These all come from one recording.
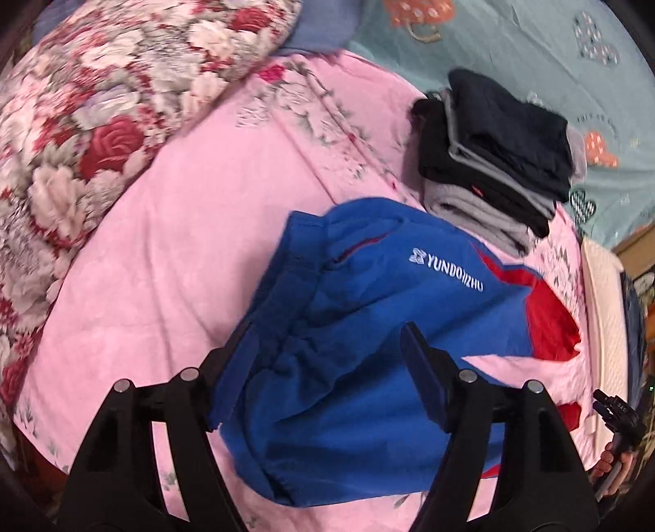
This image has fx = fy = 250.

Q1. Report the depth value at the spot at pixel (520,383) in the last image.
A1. Approx. 9.9in

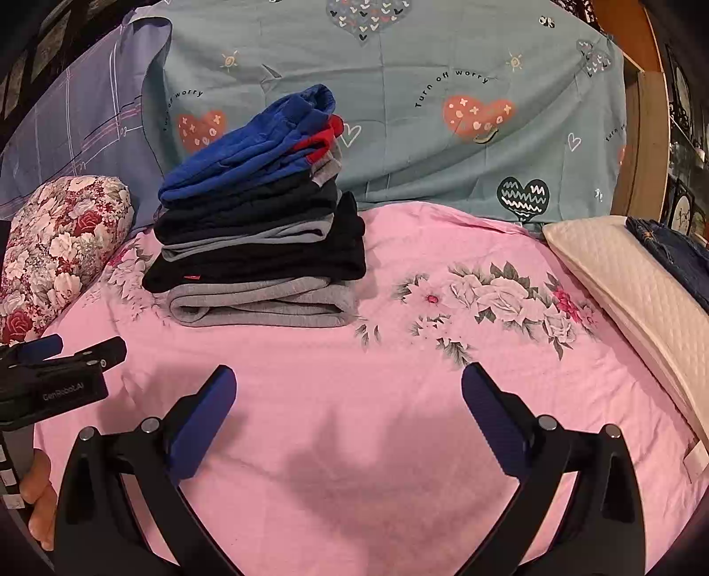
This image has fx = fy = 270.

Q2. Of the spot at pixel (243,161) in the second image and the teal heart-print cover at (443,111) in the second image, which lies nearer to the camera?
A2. The spot at pixel (243,161) in the second image

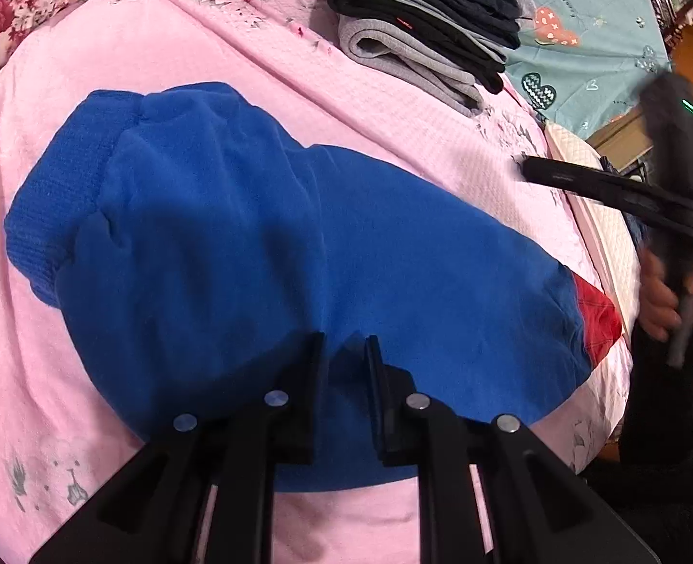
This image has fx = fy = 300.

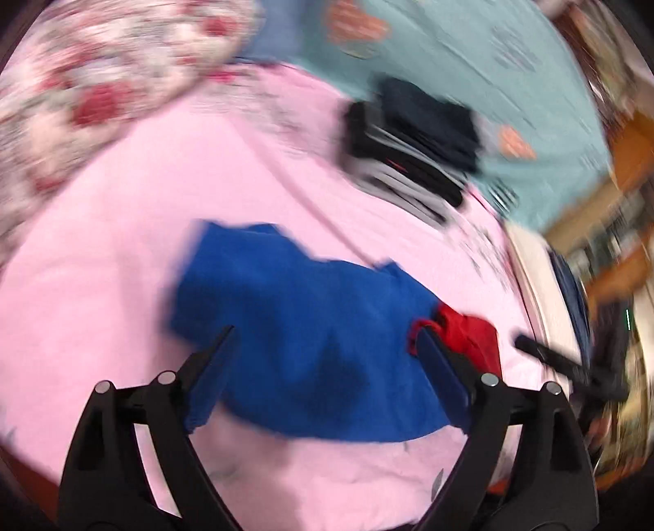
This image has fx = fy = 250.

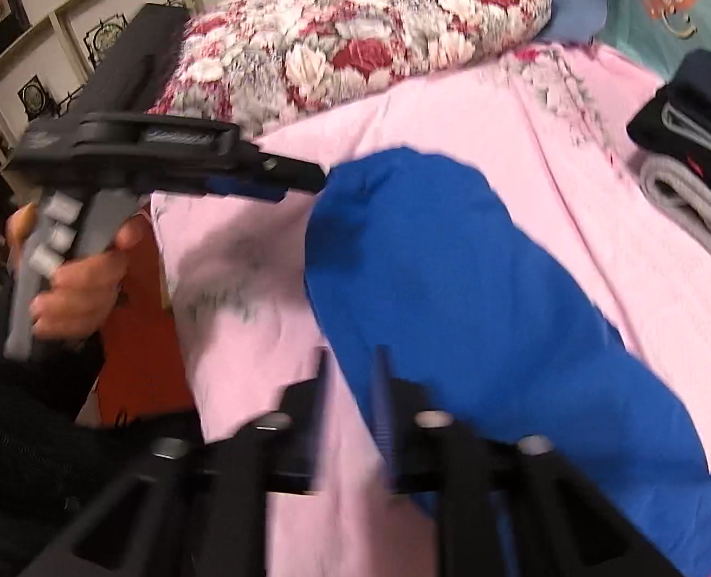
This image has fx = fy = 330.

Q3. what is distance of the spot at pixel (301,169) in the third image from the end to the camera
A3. Approx. 5.4in

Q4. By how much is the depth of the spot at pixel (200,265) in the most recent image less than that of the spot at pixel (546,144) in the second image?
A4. 6.8in

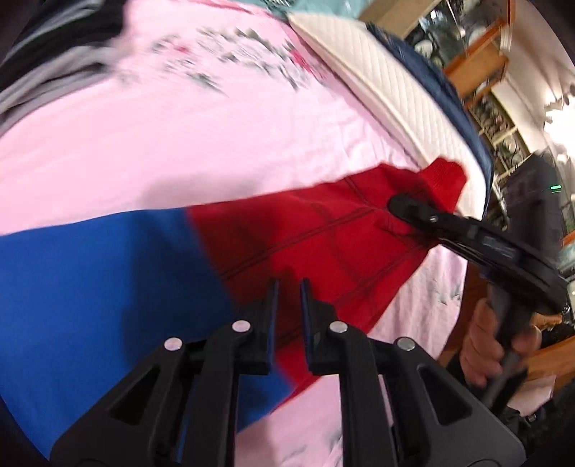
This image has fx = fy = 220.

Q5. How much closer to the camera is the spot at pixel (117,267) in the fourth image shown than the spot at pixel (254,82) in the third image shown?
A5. 1.0in

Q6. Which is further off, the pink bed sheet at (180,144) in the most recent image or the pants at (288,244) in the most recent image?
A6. The pink bed sheet

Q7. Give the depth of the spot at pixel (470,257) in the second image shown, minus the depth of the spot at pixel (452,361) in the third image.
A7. 10.3in

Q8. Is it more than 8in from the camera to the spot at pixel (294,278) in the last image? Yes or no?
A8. No

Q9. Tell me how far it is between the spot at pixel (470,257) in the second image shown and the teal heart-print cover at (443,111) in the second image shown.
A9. Approx. 11.5in

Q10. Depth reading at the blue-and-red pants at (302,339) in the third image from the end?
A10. Approx. 6.9in

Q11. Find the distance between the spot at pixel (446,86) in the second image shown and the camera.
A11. Approx. 15.7in

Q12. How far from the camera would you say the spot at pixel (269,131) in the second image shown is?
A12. Approx. 9.6in

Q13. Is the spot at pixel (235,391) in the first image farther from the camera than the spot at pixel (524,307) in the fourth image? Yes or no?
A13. No

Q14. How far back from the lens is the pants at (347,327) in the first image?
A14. Approx. 7.6in

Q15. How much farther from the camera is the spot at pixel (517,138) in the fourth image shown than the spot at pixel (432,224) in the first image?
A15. 10.8in

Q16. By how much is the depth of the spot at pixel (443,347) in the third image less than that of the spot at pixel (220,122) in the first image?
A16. 4.7in

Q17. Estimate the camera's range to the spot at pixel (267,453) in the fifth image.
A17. Approx. 2.7in

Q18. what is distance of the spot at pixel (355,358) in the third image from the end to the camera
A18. Approx. 7.7in

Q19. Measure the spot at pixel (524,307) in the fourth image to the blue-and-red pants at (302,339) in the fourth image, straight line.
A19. Approx. 30.9in

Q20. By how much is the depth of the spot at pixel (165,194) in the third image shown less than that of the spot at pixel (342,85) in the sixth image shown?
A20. 13.6in

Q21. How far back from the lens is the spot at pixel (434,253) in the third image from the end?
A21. Approx. 16.5in

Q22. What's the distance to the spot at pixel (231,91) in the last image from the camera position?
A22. Approx. 9.2in

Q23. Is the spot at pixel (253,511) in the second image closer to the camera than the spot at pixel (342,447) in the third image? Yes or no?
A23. No

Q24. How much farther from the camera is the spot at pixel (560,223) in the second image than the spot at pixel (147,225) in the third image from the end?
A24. 9.2in

